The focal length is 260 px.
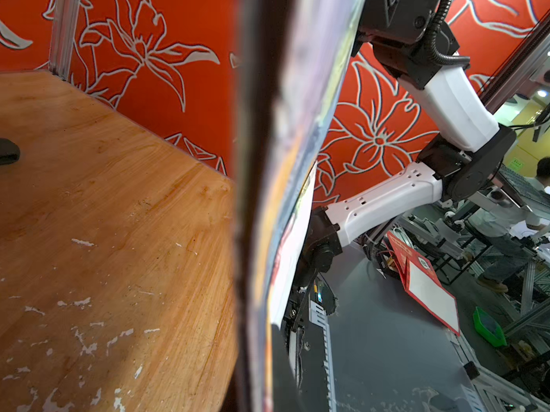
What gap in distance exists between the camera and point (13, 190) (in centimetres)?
36.2

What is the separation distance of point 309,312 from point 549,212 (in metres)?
0.613

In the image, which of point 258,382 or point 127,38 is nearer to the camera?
point 258,382

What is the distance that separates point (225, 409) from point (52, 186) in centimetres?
48.6

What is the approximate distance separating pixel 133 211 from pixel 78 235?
99 mm

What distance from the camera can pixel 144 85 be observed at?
70.8cm

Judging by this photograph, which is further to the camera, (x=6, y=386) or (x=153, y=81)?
(x=153, y=81)

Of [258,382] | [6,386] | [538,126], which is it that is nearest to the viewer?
[258,382]

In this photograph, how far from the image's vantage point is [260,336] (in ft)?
0.291

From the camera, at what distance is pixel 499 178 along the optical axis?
0.576m

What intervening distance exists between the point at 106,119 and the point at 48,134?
0.157 meters

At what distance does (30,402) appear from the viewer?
23.5 centimetres

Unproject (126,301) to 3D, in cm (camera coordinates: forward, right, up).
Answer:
(34.1, -19.4, -11.6)

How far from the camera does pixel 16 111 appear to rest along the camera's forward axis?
47.5cm

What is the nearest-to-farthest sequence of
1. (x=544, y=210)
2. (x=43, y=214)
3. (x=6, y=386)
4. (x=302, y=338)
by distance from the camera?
1. (x=6, y=386)
2. (x=43, y=214)
3. (x=302, y=338)
4. (x=544, y=210)

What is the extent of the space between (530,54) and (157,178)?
32.68 inches

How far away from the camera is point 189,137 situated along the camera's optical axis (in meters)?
0.762

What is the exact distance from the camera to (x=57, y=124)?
512 mm

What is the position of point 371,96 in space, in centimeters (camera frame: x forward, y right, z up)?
(66.7, 24.3, 26.3)

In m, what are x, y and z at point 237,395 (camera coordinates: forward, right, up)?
(0.066, -0.009, -0.043)

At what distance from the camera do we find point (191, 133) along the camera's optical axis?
2.476 ft

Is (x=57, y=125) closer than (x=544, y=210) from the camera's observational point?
Yes

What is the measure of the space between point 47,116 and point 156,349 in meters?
0.508
